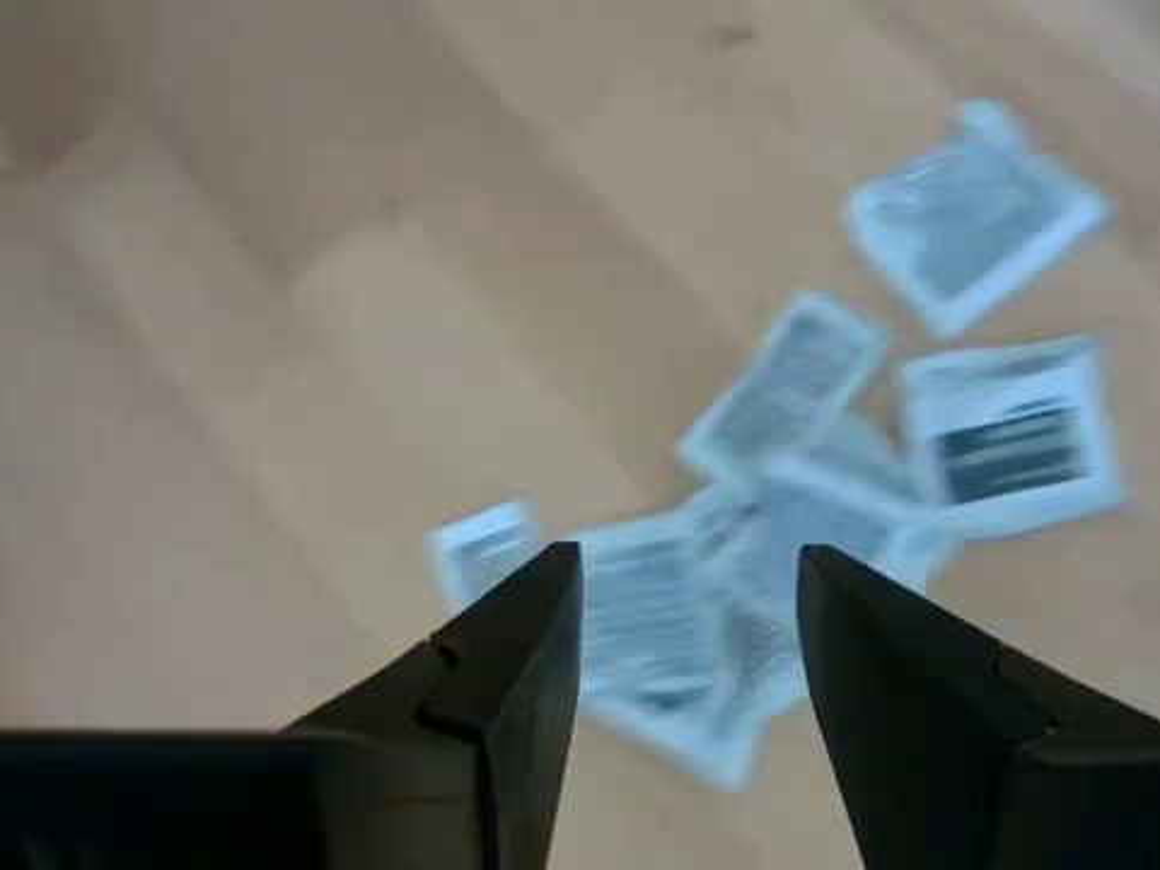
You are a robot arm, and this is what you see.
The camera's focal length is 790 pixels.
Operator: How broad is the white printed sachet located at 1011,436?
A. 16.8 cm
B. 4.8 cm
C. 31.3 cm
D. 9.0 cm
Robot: B. 4.8 cm
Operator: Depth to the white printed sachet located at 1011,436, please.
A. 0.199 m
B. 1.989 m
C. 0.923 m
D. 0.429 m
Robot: A. 0.199 m
